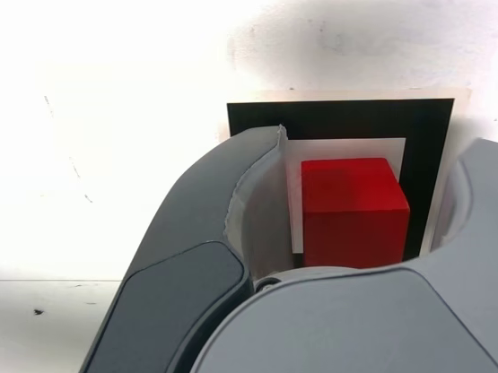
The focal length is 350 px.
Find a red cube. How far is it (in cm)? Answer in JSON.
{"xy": [354, 205], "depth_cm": 13.3}
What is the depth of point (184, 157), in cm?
16.5
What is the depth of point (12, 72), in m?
0.146
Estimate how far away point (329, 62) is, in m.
0.142
